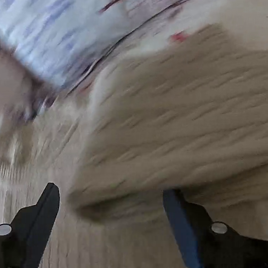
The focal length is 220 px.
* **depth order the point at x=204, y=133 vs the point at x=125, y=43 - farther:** the point at x=125, y=43
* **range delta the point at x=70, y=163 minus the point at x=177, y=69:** 0.078 meters
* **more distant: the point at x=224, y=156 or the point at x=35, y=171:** the point at x=35, y=171
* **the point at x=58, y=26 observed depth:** 0.227 meters
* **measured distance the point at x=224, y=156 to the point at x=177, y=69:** 0.063 meters
